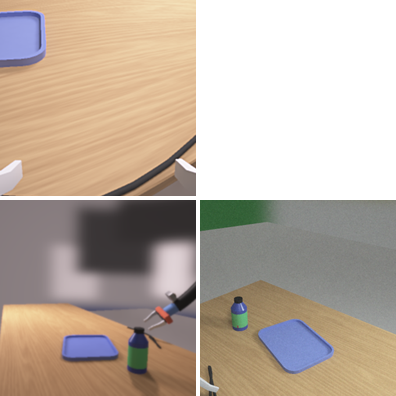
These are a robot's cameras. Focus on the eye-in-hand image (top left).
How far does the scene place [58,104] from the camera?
0.279 metres

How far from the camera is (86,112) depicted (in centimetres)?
27.4

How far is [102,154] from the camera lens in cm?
23.2

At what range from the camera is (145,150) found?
0.792 ft

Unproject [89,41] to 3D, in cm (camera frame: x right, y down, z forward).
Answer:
(-1.5, -9.6, 40.7)

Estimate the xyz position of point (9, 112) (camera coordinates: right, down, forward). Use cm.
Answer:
(-9.9, 1.6, 25.9)

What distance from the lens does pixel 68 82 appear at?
12.34 inches

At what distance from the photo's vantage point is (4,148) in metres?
0.222

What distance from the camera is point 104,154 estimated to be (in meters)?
0.232

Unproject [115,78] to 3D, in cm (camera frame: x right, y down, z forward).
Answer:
(2.4, -2.7, 33.2)

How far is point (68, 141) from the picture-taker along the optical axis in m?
0.239

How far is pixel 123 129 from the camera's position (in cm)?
26.0
